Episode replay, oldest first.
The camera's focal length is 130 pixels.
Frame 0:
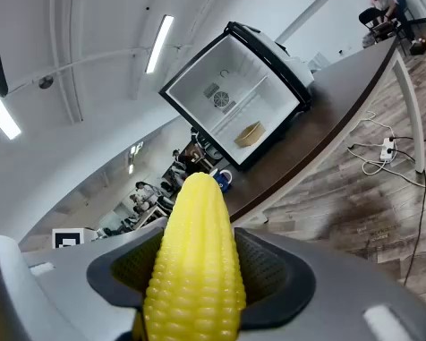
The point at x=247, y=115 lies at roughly 0.723 metres from the camera.
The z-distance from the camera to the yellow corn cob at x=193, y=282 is 0.068 metres.
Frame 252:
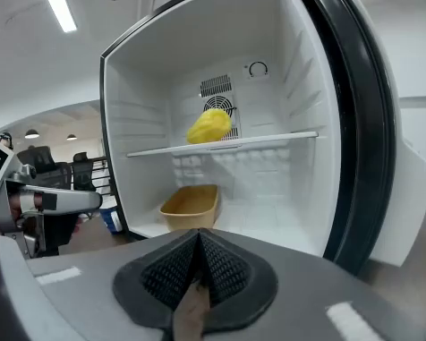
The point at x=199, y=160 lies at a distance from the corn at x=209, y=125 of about 0.228 metres.
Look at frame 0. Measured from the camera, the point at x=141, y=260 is 0.073 metres away.
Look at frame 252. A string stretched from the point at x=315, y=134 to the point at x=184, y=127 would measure 0.352 metres.
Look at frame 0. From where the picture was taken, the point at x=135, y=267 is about 0.067 metres away.
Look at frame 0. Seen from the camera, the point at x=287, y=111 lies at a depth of 0.527 metres.
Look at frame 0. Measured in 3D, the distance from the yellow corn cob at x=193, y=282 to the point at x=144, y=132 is 3.626 metres.
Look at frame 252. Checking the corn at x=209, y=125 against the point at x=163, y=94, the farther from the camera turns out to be the point at x=163, y=94.
